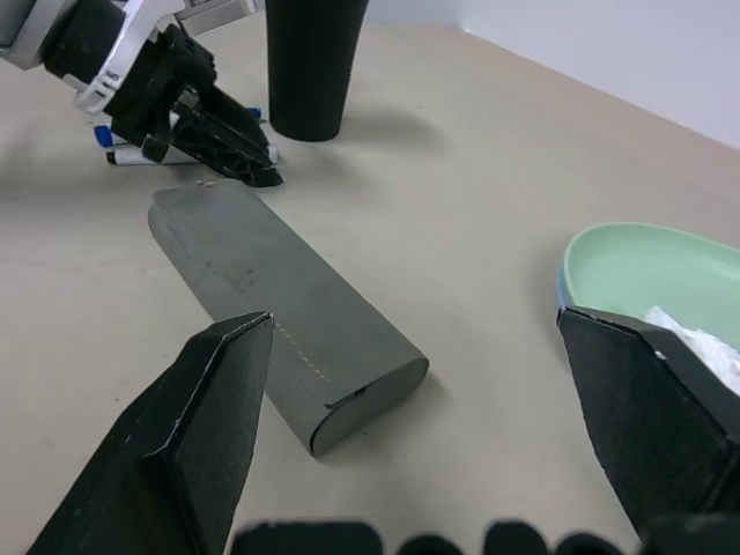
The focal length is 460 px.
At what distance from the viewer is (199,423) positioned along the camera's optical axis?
0.212 ft

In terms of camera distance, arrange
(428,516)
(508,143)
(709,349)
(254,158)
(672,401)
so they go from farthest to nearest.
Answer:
(508,143) → (254,158) → (709,349) → (428,516) → (672,401)

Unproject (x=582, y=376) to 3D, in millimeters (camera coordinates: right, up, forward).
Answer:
(44, -20, 91)

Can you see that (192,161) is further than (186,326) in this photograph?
Yes

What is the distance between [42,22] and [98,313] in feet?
0.457

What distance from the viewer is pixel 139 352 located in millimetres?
198

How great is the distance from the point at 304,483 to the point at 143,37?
222 millimetres

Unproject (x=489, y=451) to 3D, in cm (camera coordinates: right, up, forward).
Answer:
(5.0, -7.0, 18.3)

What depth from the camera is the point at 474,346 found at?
223 mm

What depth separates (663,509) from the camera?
68 mm

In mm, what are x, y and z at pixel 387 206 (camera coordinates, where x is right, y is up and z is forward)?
(16, 48, 315)

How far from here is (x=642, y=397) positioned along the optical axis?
0.072 meters

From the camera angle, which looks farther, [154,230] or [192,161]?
[192,161]

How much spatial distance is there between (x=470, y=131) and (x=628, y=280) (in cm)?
23.1

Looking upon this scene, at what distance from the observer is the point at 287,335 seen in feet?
0.568

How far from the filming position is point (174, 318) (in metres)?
0.215

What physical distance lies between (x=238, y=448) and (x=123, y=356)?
0.458ft

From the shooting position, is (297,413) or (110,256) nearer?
(297,413)

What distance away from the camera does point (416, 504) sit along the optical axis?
16.2 cm

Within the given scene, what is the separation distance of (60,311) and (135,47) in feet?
0.441

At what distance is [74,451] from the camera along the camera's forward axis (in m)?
0.158

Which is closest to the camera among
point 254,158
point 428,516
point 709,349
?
point 428,516

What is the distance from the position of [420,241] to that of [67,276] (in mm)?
195
